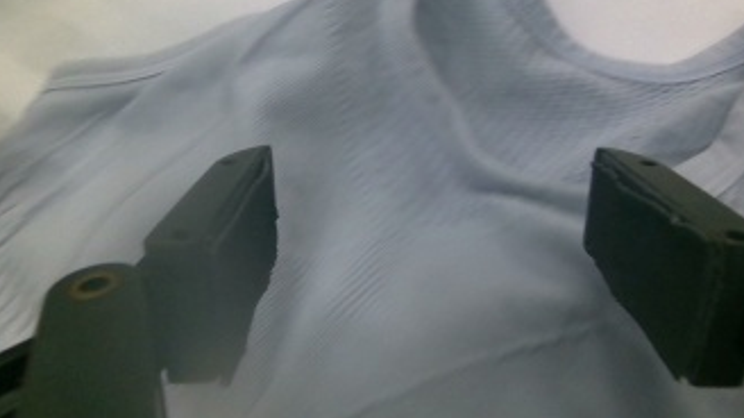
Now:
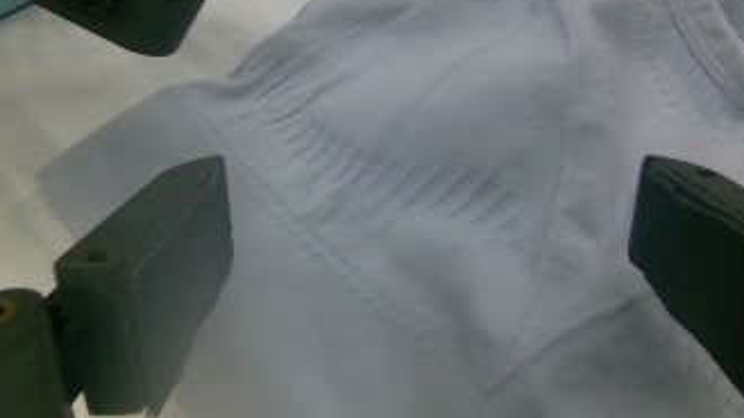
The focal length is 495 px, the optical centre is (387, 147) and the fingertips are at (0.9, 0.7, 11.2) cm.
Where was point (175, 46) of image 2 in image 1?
out of view
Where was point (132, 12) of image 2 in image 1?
out of view
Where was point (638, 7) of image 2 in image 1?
[341, 86]
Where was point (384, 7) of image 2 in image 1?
[107, 100]
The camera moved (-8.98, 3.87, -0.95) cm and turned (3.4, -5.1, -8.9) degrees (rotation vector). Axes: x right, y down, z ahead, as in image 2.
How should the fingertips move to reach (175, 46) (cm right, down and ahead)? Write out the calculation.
Same point in image 1: out of view, so can't triangulate
Depth ≈ 13.4 cm
Right of the camera = (x − centre x) × depth / focal length = (175 − 387) × 13.4 / 495 = -5.7 cm
Down from the camera = (y − centre y) × depth / focal length = (46 − 147) × 13.4 / 495 = -2.7 cm
From the fingertips = (right, down, depth) − fingertips = (-5.7, -2.7, 13.4) − (0.9, 0.7, 11.2) = (-6.6, -3.4, 2.2) cm
Between the fingers? no
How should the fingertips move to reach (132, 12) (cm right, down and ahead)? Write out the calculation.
Same point in image 1: out of view, so can't triangulate
Depth ≈ 12.5 cm
Right of the camera = (x − centre x) × depth / focal length = (132 − 387) × 12.5 / 495 = -6.4 cm
Down from the camera = (y − centre y) × depth / focal length = (12 − 147) × 12.5 / 495 = -3.4 cm
From the fingertips = (right, down, depth) − fingertips = (-6.4, -3.4, 12.5) − (0.9, 0.7, 11.2) = (-7.3, -4.1, 1.3) cm
Between the fingers? no
